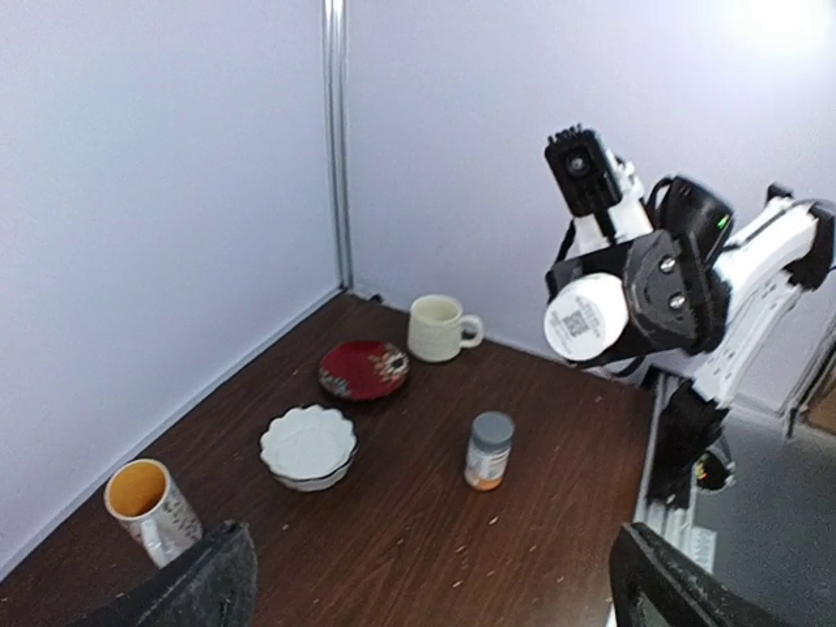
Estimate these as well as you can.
Along the camera's depth axis, the red dish at (361, 371) relative to the bottle is farther.
To place the red dish at (361, 371) at the bottle, the robot would have to move it horizontally to the right in the image.
compared to the bottle, the white scalloped dish at (308, 444) is more to the left in this shot.
